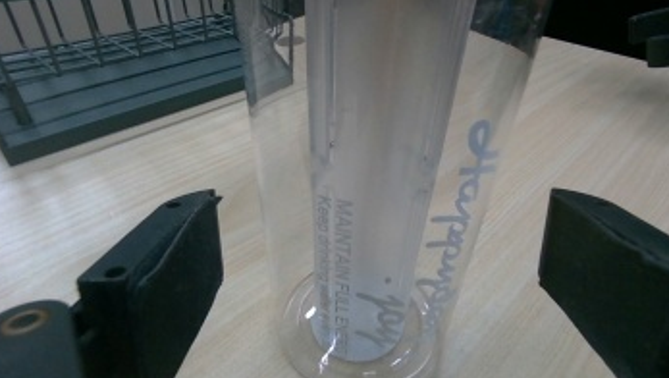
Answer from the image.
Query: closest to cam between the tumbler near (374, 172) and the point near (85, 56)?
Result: the tumbler
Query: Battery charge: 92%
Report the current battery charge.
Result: The battery charge is 92%.
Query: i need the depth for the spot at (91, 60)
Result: roughly 0.300 m
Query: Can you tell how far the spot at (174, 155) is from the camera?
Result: roughly 0.283 m
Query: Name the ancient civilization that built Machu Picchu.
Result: Machu Picchu was built by the Inca.
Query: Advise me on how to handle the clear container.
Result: Grip it gently around its sides and keep it upright, so that it doesn't crack, slip or spill.
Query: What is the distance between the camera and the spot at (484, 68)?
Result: roughly 0.084 m
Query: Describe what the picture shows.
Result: A clear cylindrical container with printed lettering and a pale inner tube stands on a light wood-grain surface between two black gripper fingers, with a dark wire rack behind it.
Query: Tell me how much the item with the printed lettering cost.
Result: I can't tell what it cost, as the photo doesn't show a price.
